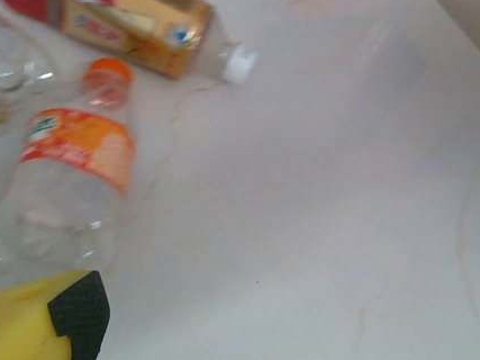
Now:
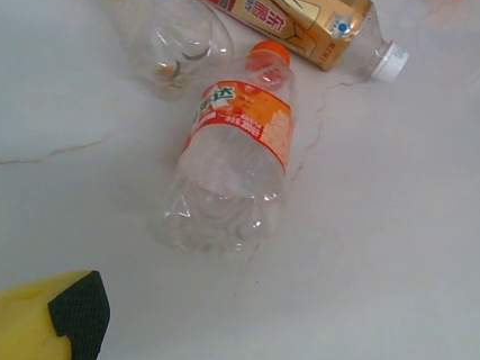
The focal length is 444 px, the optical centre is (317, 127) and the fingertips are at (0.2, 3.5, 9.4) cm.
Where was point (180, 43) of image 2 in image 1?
out of view
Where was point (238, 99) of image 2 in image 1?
[61, 128]
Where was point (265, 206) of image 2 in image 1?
[97, 234]
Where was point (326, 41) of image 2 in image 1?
[166, 51]
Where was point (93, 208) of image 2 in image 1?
out of view
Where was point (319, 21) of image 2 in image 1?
[156, 33]
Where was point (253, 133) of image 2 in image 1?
[78, 161]
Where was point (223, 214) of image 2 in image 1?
[48, 251]
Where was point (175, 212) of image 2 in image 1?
out of view
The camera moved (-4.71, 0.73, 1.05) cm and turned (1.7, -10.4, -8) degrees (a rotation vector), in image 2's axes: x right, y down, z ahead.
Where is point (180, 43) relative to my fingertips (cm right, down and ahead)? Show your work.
In image 1: out of view, so can't triangulate
Depth ≈ 25.4 cm
Right of the camera = (x − centre x) × depth ÷ focal length = (180 − 317) × 25.4 ÷ 444 = -7.8 cm
Down from the camera = (y − centre y) × depth ÷ focal length = (43 − 127) × 25.4 ÷ 444 = -4.8 cm
From the fingertips = (right, down, depth) − fingertips = (-7.8, -4.8, 25.4) − (0.2, 3.5, 9.4) = (-8.0, -8.3, 16.0) cm
Is that point where the fingertips would close? no
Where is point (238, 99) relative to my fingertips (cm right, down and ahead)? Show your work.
In image 1: (61, 128)
Lens distortion: small
Corrected for the turn = (61, 128) rotated by (-1.7, 10.4, 8) degrees = (160, 113)
Disparity in x = 160 − 238 = -78 px
Pixels from centre = 160 − 317 = -157 px
Depth = (focal length × move right − pixels from centre × move ahead) ÷ disparity = (444 × (-4.71) − (-157) × 1.05) ÷ (-78) = (-2091.24 − (-164.85)) ÷ (-78) = -1926.39 ÷ (-78) = 24.7 cm
Right of the camera = (x − centre x) × depth ÷ focal length = (238 − 317) × 24.7 ÷ 444 = -4.4 cm
Down from the camera = (y − centre y) × depth ÷ focal length = (99 − 127) × 24.7 ÷ 444 = -1.6 cm
From the fingertips = (right, down, depth) − fingertips = (-4.4, -1.6, 24.7) − (0.2, 3.5, 9.4) = (-4.6, -5.1, 15.3) cm
Is that point where the fingertips would close? no
